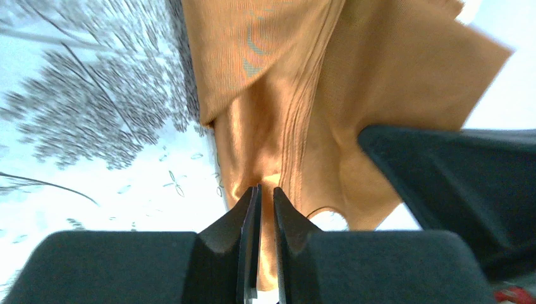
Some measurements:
how much to nudge the hand left or right for the fabric at pixel x=109, y=164
(in inches) Just the number. Positive means left. +2.5
Give the distance from the end effector fingertips to the cloth at pixel x=315, y=69. (in inches) Just the number. 2.7
How far into the scene is the fabric at pixel x=109, y=164, counting from the camera (inches)? Just the number. 4.3
